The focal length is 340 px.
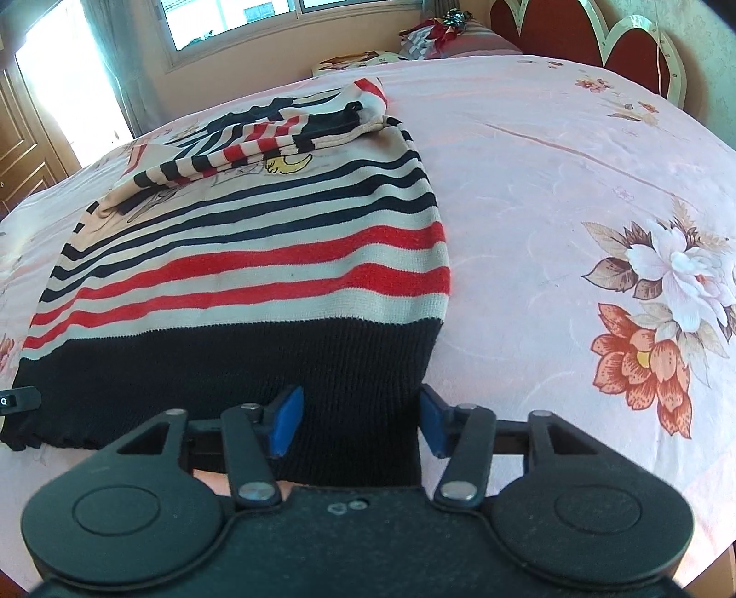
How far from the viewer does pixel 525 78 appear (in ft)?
1.476

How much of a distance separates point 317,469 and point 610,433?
0.449ft

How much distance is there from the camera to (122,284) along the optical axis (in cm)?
25.2

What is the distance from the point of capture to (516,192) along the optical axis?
24.9 centimetres

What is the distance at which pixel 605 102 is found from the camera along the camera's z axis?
37.6cm

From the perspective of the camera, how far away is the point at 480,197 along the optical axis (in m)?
0.249

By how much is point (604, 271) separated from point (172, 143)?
65.2 cm

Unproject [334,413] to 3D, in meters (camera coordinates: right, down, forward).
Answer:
(-0.012, 0.046, 0.150)

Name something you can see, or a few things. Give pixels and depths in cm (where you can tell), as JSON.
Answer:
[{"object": "pink flowered bedspread", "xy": [574, 207], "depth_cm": 22.9}, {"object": "window", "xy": [275, 18]}]

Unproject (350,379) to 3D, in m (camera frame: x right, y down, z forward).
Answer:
(-0.005, 0.032, 0.163)

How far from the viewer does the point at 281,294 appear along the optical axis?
0.693 ft

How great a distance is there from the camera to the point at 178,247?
0.259 meters

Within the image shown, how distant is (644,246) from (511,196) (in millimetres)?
118

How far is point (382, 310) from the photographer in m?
0.190

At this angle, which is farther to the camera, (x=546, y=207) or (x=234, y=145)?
(x=234, y=145)

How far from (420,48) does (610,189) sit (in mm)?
1529

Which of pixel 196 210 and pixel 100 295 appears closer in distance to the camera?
pixel 100 295

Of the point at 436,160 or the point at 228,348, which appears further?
the point at 436,160
